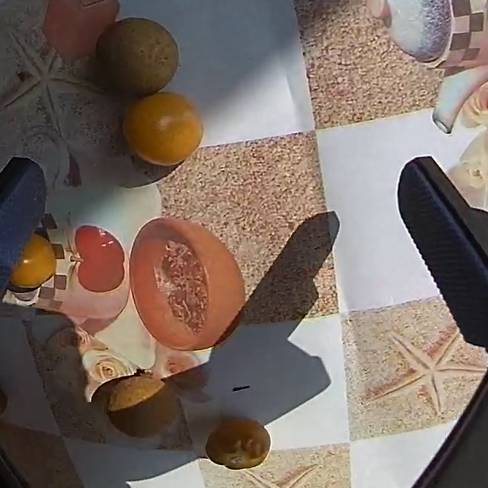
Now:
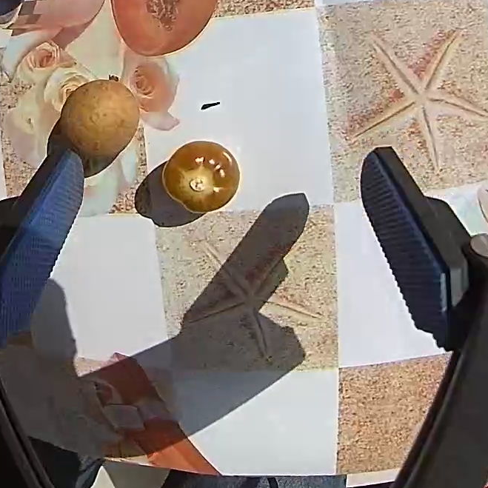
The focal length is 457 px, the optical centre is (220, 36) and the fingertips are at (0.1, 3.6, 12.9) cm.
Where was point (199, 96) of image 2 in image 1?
[230, 382]
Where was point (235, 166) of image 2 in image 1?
[267, 438]
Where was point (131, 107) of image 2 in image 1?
[166, 384]
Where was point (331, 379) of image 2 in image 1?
out of view
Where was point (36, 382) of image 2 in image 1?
out of view
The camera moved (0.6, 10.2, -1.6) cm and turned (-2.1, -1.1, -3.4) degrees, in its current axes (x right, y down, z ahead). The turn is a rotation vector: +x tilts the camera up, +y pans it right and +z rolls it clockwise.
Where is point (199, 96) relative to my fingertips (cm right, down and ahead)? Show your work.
Same point in image 1: (230, 382)
Lens distortion: too large to triangulate
Depth ≈ 15.4 cm
Right of the camera = (x - centre x) × depth / focal length = (199 - 220) × 15.4 / 457 = -0.7 cm
Down from the camera = (y - centre y) × depth / focal length = (96 - 36) × 15.4 / 457 = 2.0 cm
Offset = (right, down, depth) - fingertips = (-0.7, 2.0, 15.4) - (0.1, 3.6, 12.9) = (-0.8, -1.6, 2.5) cm
Would the fingertips close on that exact spot? no
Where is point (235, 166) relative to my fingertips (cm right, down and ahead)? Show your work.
Same point in image 1: (267, 438)
Lens distortion: too large to triangulate
Depth ≈ 13.8 cm
Right of the camera = (x - centre x) × depth / focal length = (235 - 220) × 13.8 / 457 = 0.5 cm
Down from the camera = (y - centre y) × depth / focal length = (166 - 36) × 13.8 / 457 = 3.9 cm
Offset = (right, down, depth) - fingertips = (0.5, 3.9, 13.8) - (0.1, 3.6, 12.9) = (0.4, 0.3, 0.9) cm
Would the fingertips close on that exact spot? maybe
